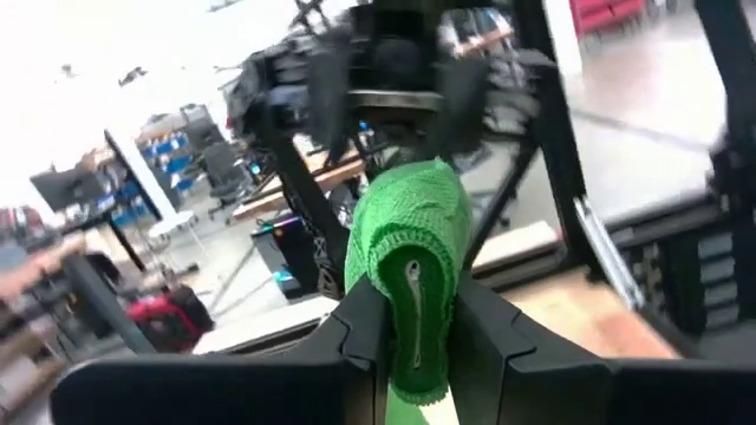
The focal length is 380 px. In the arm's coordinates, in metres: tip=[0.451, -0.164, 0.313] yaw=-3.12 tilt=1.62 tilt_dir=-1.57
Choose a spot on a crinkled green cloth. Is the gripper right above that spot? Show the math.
Crinkled green cloth: pixel (406, 266)
Where the gripper would land: (415, 282)
Offset right in the picture: about 0.001 m
Offset up in the picture: about -0.021 m (measured parallel to the ground, though from here the point appears above the landing spot)
Picture right, in the arm's axes = (cos(yaw), sin(yaw)) = (cos(-3.12), sin(-3.12)) = (-1.000, -0.022)
Picture up, in the arm's axes = (-sin(yaw), cos(yaw)) = (0.022, -1.000)
Move = offset right * picture right + offset up * picture up = 0.001 * (-1.000, -0.022) + (-0.021) * (0.022, -1.000) = (-0.001, 0.021) m
Goal = tip + move = (0.451, -0.164) + (-0.001, 0.021) = (0.450, -0.143) m
Length of the move = sqrt((-0.001)^2 + 0.021^2) = 0.021 m
Lined up (within 0.02 m)? 0.021 >= 0.02, so no
